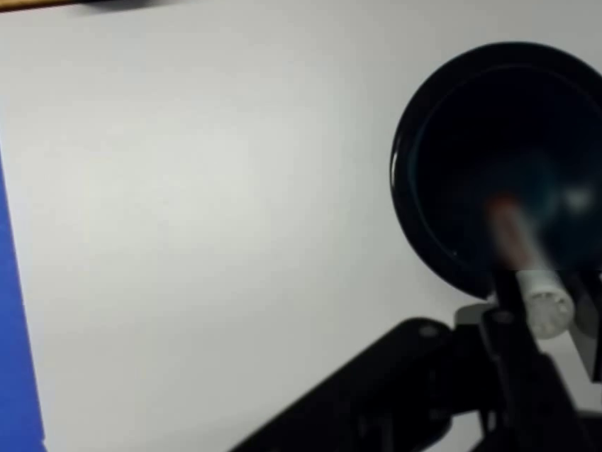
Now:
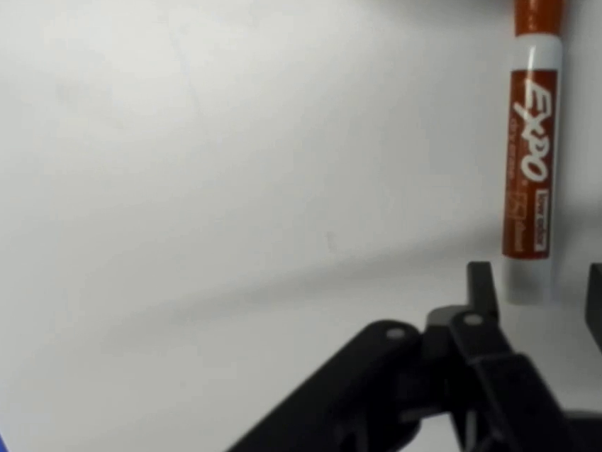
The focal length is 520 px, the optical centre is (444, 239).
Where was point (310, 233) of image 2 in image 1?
hidden
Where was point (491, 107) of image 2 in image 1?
hidden
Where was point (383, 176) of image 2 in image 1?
hidden
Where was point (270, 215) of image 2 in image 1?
hidden
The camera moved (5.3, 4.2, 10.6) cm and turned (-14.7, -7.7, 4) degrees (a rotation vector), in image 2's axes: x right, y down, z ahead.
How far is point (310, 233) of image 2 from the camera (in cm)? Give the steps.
Same point in image 1: hidden, so can't triangulate
Depth ~ 19.3 cm
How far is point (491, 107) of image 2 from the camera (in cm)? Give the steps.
Same point in image 1: hidden, so can't triangulate
Depth ~ 18.1 cm
